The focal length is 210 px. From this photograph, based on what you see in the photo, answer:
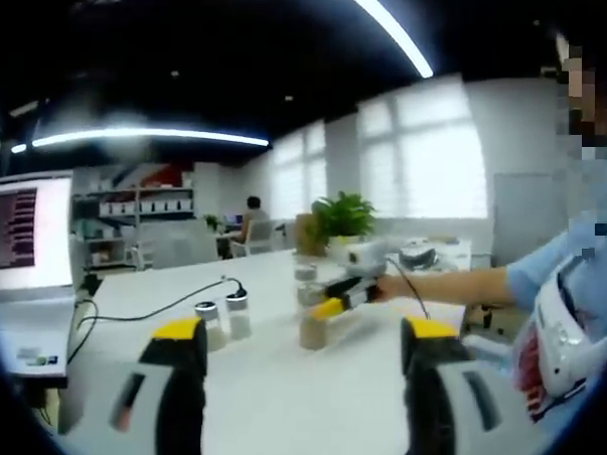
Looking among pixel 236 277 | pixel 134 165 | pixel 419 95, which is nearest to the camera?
pixel 236 277

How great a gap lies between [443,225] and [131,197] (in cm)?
580.5

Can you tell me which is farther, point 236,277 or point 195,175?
point 195,175

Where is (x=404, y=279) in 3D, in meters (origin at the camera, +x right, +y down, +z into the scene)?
(0.207, 0.107, 0.389)

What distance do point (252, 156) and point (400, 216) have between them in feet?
13.52

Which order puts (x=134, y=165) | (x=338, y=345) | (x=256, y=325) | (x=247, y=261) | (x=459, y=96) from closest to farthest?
1. (x=338, y=345)
2. (x=256, y=325)
3. (x=247, y=261)
4. (x=459, y=96)
5. (x=134, y=165)

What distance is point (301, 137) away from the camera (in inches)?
147.77

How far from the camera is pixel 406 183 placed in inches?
93.17

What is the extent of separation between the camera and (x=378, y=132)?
8.427 feet

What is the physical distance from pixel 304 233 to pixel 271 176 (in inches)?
139.34

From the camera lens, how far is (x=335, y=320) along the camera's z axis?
0.46 m

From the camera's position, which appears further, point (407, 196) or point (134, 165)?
point (134, 165)

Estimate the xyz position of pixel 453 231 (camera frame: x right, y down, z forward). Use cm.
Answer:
(168.7, 3.8, 192.9)

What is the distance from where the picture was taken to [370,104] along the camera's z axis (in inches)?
101.06

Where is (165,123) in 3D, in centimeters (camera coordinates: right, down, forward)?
(-259.6, -196.1, 296.5)

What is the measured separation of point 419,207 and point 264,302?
2.30m

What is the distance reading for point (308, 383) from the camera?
25.2 centimetres

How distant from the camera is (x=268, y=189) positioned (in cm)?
462.1

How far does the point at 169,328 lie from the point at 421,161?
8.909ft

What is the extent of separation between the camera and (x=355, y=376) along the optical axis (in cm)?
25.7

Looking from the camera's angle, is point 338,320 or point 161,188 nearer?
point 338,320

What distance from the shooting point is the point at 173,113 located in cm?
273.4

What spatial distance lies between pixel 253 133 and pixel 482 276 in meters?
4.62
